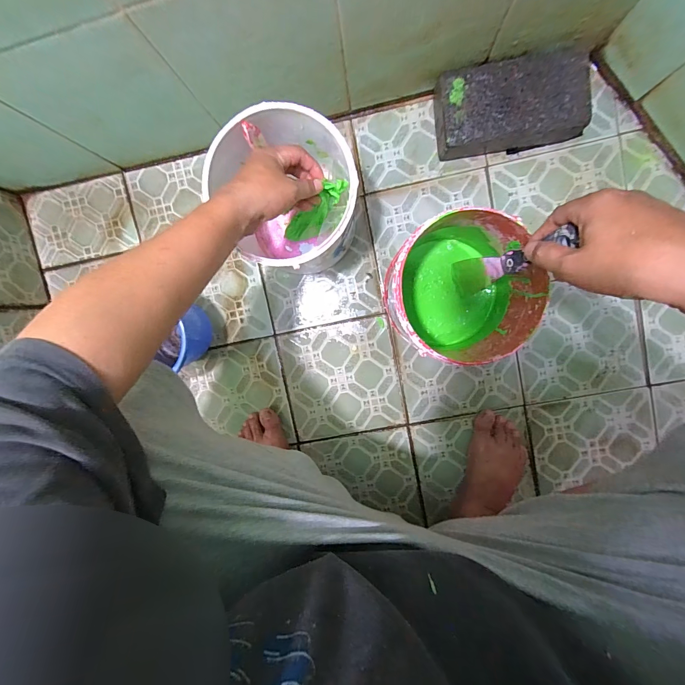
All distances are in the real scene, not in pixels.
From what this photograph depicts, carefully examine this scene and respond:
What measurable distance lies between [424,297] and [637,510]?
375mm

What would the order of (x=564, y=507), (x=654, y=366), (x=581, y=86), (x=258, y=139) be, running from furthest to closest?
(x=654, y=366) > (x=581, y=86) > (x=258, y=139) > (x=564, y=507)

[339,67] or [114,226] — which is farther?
[114,226]

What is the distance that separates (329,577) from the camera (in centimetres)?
25.9

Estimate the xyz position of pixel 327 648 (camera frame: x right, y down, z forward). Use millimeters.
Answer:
(-9, 186, 207)

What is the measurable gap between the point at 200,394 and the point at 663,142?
2.881ft

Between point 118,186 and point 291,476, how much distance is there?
59.3 centimetres

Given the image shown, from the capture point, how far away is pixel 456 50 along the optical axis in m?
0.470

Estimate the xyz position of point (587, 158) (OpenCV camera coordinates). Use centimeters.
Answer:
(40.3, -30.3, 55.9)

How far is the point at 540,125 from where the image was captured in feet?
1.647

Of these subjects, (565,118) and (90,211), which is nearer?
(565,118)

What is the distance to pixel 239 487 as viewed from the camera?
309 millimetres

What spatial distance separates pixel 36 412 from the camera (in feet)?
0.615

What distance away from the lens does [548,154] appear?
555mm

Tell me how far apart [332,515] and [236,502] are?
0.093 metres

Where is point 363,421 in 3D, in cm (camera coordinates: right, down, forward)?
(3.8, 14.4, 62.2)

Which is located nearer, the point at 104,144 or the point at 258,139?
the point at 258,139

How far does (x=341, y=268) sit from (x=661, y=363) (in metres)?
0.567

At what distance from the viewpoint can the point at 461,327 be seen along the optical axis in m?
0.561

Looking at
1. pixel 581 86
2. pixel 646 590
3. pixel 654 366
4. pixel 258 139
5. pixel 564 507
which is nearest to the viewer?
pixel 646 590

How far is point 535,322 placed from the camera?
0.397 metres

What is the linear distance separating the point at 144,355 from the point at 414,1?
1.562 feet

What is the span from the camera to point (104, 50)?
0.373 meters
